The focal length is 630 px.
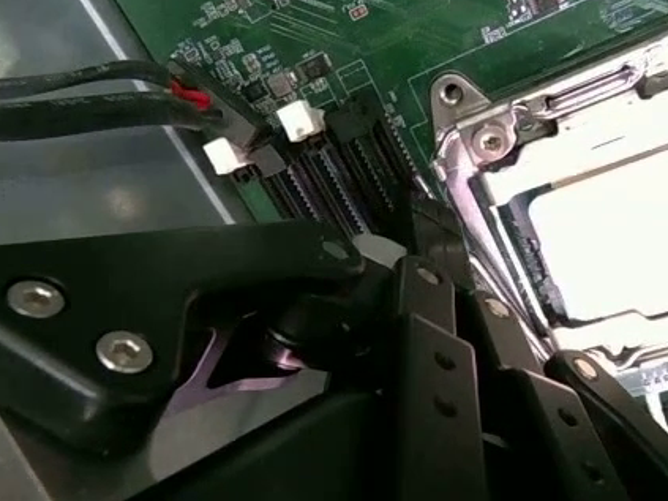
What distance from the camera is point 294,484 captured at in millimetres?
70

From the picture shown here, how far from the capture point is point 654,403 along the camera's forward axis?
174 mm

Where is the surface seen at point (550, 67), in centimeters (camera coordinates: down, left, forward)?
(-4.0, -4.7, 13.5)

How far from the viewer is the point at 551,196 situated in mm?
141

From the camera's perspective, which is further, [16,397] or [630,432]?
[630,432]

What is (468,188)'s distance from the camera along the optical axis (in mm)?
149

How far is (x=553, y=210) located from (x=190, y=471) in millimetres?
105

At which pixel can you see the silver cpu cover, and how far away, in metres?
(588, 100), 0.131 metres

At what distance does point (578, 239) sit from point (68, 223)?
11.1cm

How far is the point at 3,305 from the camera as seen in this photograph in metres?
0.072

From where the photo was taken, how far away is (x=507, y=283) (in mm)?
161

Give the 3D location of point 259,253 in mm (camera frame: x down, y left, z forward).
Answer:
(1, 12, 104)

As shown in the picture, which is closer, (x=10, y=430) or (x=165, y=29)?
(x=10, y=430)

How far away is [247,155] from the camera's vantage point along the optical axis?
145 mm

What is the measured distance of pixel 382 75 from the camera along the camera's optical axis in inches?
5.70

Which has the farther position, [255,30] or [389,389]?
[255,30]

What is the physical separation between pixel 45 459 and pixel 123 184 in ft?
0.270

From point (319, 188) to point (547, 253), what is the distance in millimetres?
58
